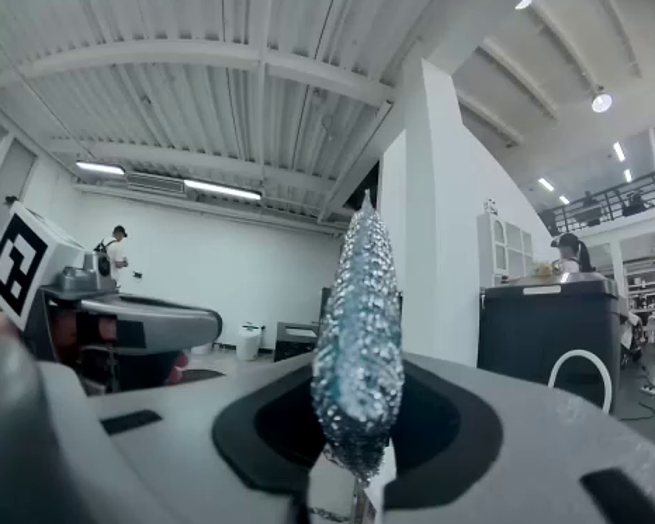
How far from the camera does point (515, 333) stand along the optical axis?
0.60 metres

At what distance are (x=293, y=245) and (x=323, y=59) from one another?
375.0 cm

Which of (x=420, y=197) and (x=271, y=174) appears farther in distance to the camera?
(x=271, y=174)

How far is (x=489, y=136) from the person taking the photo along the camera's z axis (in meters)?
3.86

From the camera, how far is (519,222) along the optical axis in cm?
220.8

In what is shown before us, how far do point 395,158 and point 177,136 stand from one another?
314.0 centimetres

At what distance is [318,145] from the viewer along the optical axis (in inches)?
96.53

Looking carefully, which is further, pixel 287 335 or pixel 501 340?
pixel 287 335

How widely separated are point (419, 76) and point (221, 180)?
3714mm

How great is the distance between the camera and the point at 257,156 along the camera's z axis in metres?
2.92

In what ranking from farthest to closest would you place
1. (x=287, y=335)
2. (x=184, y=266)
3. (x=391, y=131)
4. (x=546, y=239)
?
(x=184, y=266), (x=546, y=239), (x=287, y=335), (x=391, y=131)

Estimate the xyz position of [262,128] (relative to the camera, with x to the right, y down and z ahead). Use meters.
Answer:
(-0.717, -1.364, 1.949)

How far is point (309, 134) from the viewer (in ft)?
7.52

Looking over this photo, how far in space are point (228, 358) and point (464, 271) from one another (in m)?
4.00

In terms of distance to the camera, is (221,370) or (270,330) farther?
(270,330)

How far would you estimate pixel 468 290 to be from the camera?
0.72 meters

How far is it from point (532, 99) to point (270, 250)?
7127mm

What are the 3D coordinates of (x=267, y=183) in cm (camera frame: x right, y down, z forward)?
(-101.6, -128.8, 336.9)

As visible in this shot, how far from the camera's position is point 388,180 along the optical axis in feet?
6.26

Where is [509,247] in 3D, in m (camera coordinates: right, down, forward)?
(2.024, -0.127, 1.849)

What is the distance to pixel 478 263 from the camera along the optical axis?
0.75 meters

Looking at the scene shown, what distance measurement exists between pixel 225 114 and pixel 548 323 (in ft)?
10.66

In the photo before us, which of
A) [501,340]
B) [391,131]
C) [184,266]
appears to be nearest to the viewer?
[501,340]
